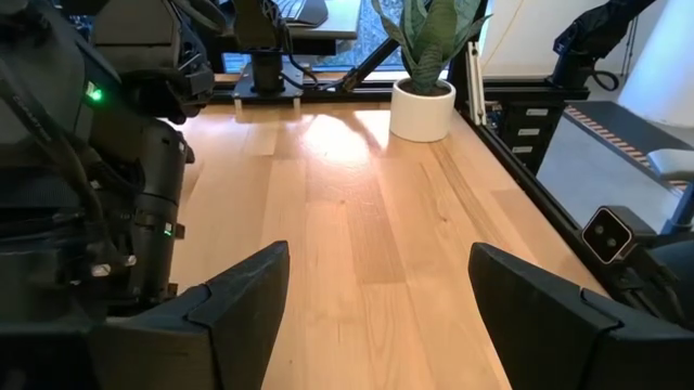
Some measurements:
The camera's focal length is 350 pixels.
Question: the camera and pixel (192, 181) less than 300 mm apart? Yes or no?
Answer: no

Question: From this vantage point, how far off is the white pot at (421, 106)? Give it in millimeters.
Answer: Somewhere near 521 mm.

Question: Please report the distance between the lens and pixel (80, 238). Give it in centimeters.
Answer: About 17.4 cm.

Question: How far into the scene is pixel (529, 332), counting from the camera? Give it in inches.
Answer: About 3.0 in from the camera.

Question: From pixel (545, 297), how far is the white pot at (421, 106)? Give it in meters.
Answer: They're about 0.481 m apart.

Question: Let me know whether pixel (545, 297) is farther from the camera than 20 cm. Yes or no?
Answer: no

